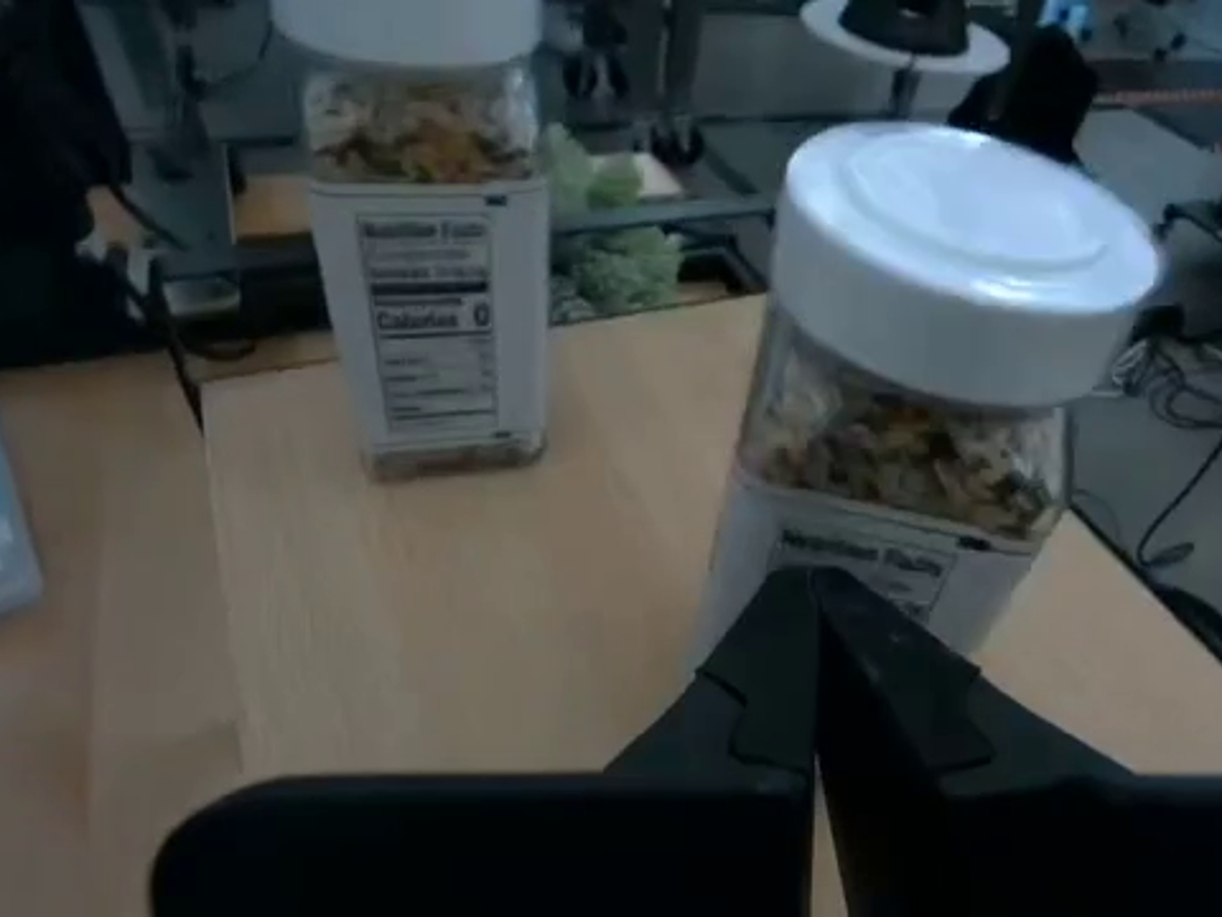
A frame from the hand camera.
Q1. Which way, left or right, should the white-lidded spice jar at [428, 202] be dragged across the image to reach the lid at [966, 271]?
1) right
2) left
A1. 1) right

Q2. Relative to where the white-lidded spice jar is, is the lid farther from the lens or closer to it?
1) closer
2) farther
A2. 1) closer

Q3. In the robot's view, is the lid narrower than 1.8 centimetres?
1) No
2) Yes
A3. 1) No

